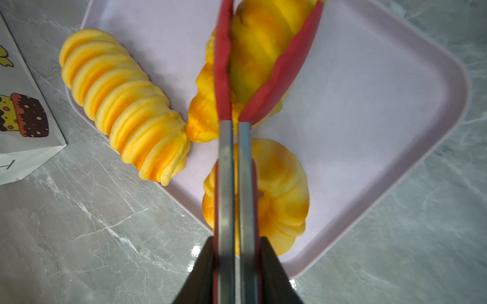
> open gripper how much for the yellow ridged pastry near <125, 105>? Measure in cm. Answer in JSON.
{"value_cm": 6.1}
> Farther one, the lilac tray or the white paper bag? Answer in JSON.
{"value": "white paper bag"}
